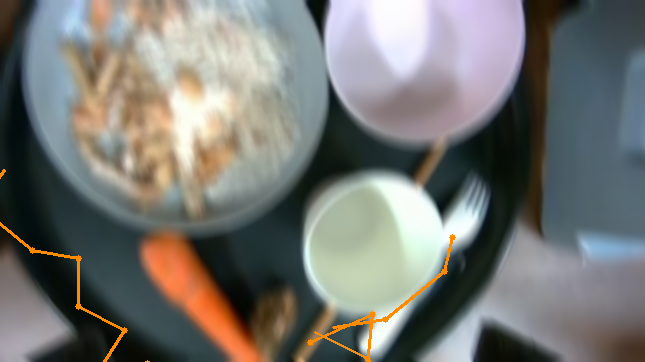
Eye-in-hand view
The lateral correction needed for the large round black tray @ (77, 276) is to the left.
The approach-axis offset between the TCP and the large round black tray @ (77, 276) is 6.0 inches.
